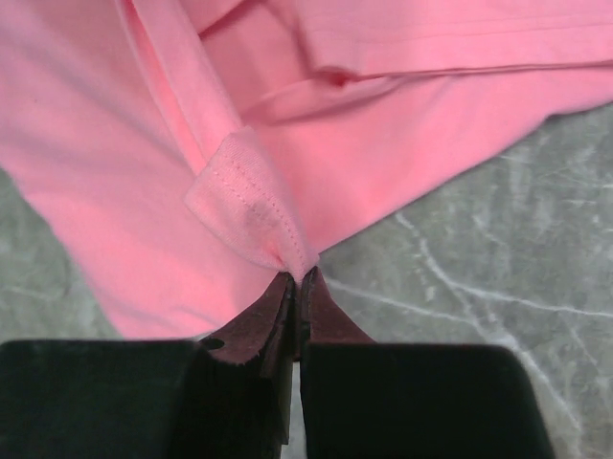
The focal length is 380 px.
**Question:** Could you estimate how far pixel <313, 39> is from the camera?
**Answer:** I'd say 0.180 meters.

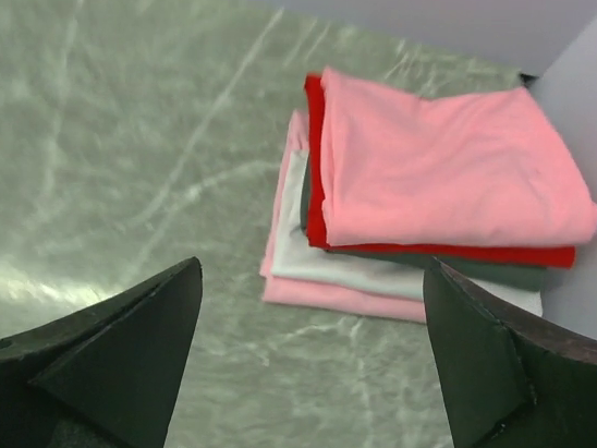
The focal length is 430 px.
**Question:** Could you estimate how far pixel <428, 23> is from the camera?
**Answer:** I'd say 0.523 meters.

